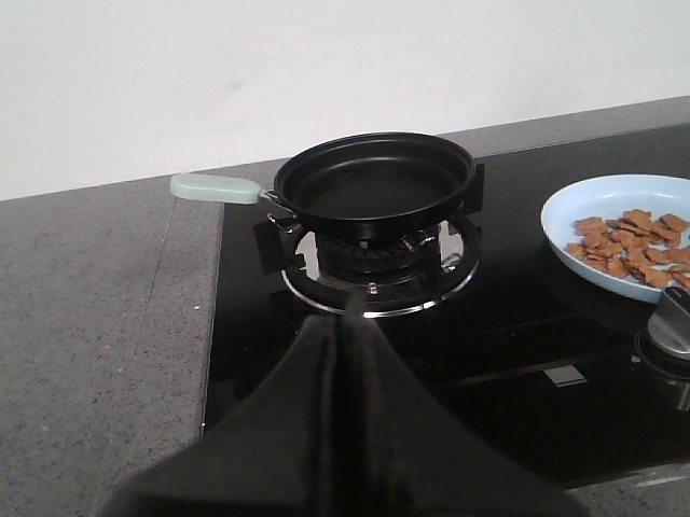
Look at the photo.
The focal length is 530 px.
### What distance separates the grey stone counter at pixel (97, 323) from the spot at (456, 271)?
Roughly 11.9 inches.

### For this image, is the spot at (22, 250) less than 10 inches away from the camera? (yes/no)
No.

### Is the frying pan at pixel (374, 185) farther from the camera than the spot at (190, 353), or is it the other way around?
The frying pan at pixel (374, 185).

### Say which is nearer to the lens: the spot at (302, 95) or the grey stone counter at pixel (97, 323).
The grey stone counter at pixel (97, 323).

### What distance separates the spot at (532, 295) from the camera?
Roughly 16.5 inches.

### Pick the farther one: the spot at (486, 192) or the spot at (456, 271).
The spot at (486, 192).

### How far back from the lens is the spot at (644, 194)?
Roughly 19.9 inches.

